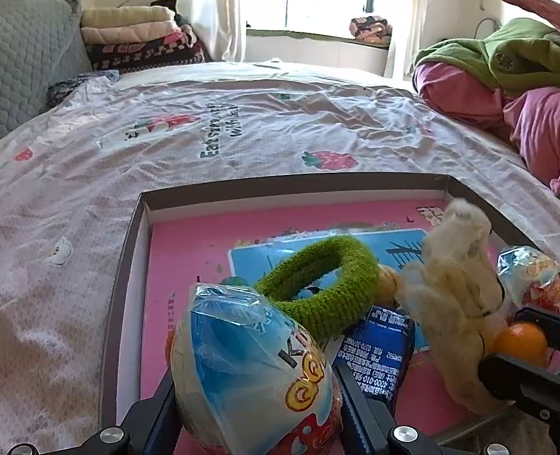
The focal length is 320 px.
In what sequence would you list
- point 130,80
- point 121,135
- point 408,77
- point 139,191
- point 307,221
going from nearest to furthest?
point 307,221 < point 139,191 < point 121,135 < point 130,80 < point 408,77

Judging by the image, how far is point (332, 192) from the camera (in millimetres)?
288

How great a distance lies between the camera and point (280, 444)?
6.9cm

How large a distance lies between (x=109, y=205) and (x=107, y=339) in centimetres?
17.9

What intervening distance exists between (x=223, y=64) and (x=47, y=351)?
155.1 centimetres

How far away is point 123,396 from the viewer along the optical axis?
0.375 ft

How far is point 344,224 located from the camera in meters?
0.263

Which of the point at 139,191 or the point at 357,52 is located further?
the point at 357,52

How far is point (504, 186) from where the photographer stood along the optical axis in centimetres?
40.2

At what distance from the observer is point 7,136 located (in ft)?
1.774

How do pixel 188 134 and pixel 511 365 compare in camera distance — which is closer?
pixel 511 365

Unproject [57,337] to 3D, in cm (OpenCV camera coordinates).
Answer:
(-13.1, 5.9, 15.0)

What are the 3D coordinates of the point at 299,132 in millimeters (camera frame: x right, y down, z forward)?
(29, -143, 468)

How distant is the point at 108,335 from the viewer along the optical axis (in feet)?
0.412

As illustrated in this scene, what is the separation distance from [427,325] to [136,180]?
11.79 inches

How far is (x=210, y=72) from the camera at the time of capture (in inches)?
45.08

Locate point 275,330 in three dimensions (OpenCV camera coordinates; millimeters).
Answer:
(-1, 27, 83)

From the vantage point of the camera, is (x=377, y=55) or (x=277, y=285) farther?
(x=377, y=55)

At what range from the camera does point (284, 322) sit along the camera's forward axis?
88mm

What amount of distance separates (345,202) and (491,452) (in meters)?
0.249

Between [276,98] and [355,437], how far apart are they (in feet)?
2.098

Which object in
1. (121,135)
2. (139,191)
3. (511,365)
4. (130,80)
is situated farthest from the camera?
(130,80)

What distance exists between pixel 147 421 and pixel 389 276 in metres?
0.134
